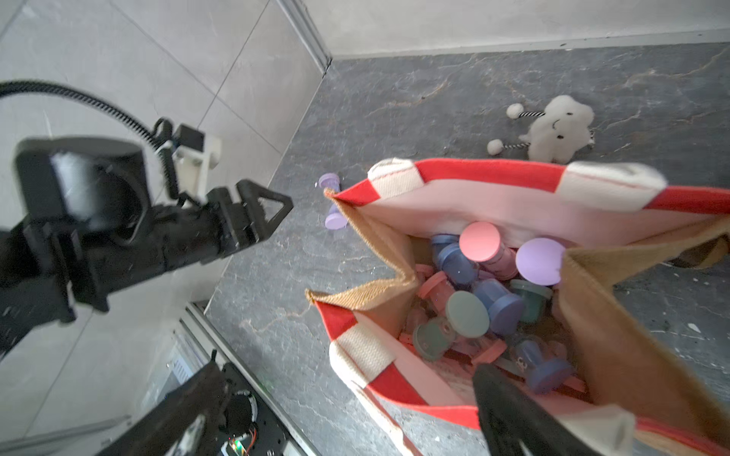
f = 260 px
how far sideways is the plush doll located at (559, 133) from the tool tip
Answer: Approximately 27 centimetres right.
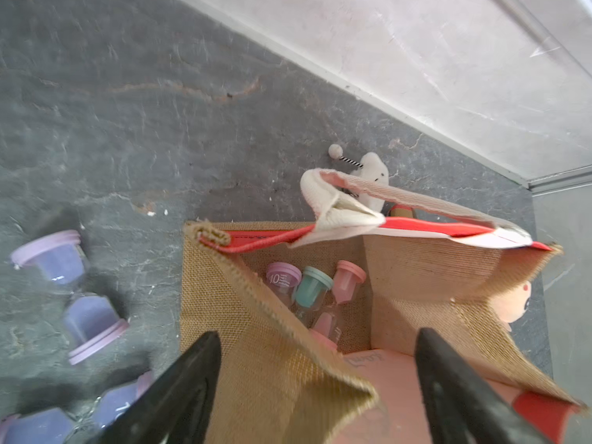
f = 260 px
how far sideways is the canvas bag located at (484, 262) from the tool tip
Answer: Approximately 13 centimetres right.
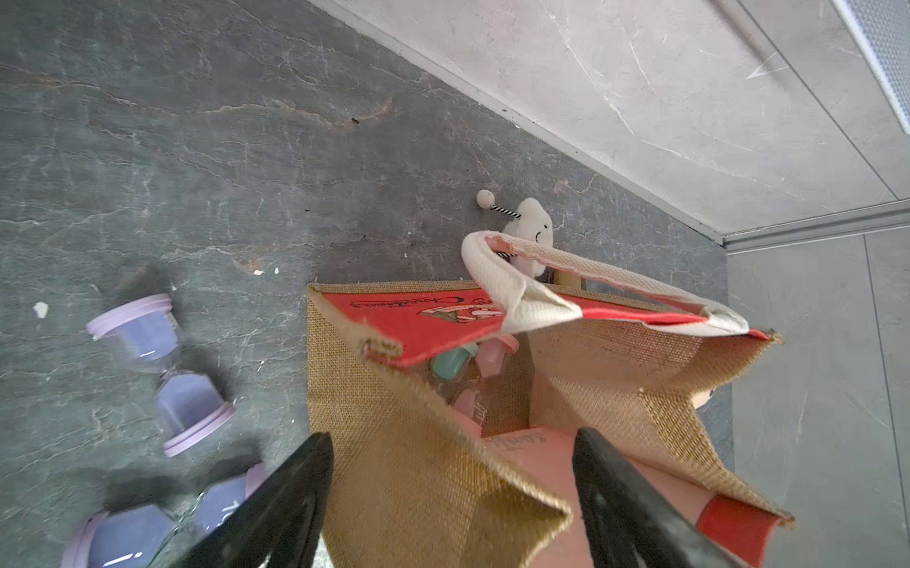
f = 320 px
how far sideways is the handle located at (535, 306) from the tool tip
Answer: Approximately 3 centimetres right.
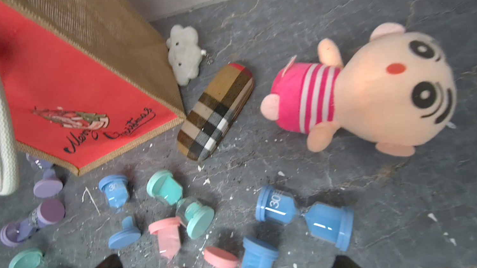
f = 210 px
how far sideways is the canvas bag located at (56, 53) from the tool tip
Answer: Approximately 18 centimetres left.
